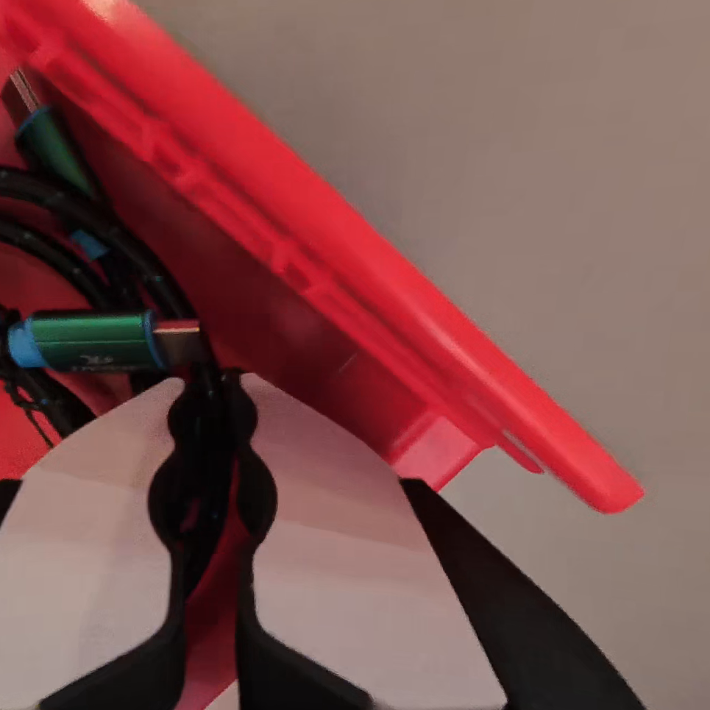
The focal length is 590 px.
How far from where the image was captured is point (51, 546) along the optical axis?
0.071 m

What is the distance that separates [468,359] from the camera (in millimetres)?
66

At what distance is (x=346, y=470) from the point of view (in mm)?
97

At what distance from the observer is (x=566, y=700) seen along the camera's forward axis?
0.217 ft

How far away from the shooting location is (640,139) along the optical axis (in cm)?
17.2

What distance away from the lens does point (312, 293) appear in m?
0.097

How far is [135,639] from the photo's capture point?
0.061m

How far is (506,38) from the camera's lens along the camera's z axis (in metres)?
0.160
